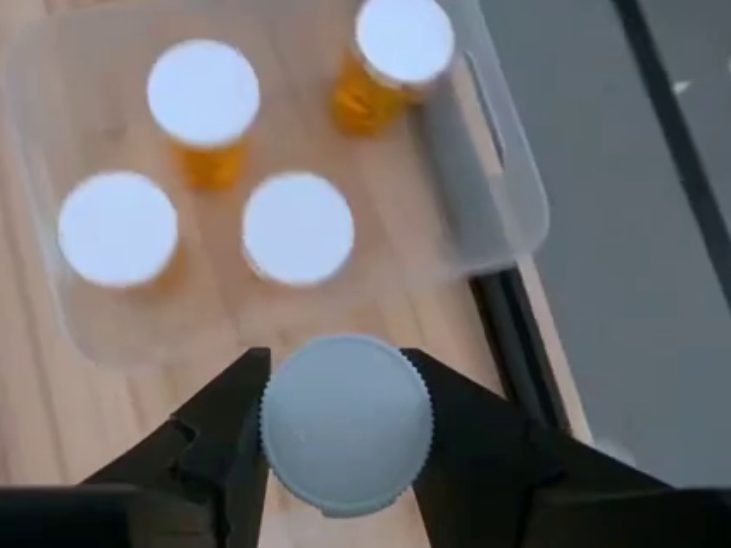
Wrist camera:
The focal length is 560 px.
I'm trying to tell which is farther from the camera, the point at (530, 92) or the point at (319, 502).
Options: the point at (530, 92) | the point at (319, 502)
the point at (530, 92)
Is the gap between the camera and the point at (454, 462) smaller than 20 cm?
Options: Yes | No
Yes
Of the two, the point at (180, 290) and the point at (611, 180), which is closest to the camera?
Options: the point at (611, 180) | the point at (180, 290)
the point at (180, 290)
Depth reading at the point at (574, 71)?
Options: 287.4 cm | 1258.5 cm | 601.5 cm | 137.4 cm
137.4 cm
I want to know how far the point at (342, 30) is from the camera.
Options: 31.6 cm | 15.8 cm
31.6 cm
